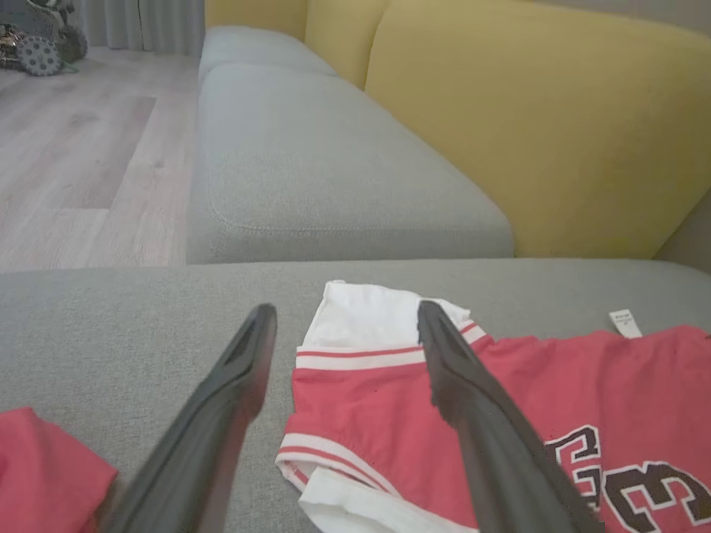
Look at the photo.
Input: between pixel x=339, y=105 and pixel x=158, y=37 which is further from camera
Output: Pixel x=158, y=37
Input: Let me know the depth of pixel x=87, y=387.
Output: 0.23 m
Input: Depth to pixel x=355, y=121, please.
Output: 0.91 m
Input: Pixel x=29, y=203 and pixel x=14, y=32: which of them is farther from the lens?
Output: Pixel x=14, y=32
Input: Please tell me the depth of pixel x=8, y=182 as seen from the camera.
Output: 1.05 m
Input: Roughly how far is pixel x=8, y=182 from pixel x=14, y=32 in the actual scene?
Output: 1.61 m
